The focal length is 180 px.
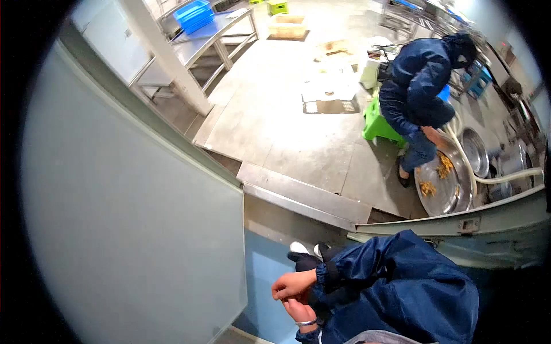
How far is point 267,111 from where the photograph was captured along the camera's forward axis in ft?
4.518

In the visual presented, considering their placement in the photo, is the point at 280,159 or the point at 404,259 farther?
the point at 280,159

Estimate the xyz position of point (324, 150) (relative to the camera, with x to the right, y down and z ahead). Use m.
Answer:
(0.261, -0.153, 1.252)

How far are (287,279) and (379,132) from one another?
1.128 metres

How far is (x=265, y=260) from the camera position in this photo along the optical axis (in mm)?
1303

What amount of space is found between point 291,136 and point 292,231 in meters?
0.715

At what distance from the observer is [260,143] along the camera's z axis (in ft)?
4.307

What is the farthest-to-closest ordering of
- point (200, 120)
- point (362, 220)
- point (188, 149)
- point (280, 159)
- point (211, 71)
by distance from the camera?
point (211, 71) > point (200, 120) > point (280, 159) > point (362, 220) > point (188, 149)

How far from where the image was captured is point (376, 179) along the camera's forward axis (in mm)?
1151

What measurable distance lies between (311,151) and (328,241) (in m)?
0.689

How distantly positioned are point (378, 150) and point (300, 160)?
59.8 centimetres

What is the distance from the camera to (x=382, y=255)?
31.7 cm

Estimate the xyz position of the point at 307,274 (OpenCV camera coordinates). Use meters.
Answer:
(0.045, 0.241, 0.361)

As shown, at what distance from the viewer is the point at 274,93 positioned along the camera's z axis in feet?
4.653

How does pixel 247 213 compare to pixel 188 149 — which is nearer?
pixel 188 149

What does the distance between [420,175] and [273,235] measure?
123.4 centimetres

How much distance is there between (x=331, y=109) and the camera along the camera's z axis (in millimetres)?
1360

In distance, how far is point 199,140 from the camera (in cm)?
136.6

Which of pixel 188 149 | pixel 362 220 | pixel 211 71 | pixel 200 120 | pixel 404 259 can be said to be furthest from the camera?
pixel 211 71

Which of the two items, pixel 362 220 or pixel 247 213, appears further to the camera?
pixel 247 213

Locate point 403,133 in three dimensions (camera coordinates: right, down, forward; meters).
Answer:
(0.651, -0.217, 0.826)

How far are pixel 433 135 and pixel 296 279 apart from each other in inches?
36.11

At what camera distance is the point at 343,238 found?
125.2cm
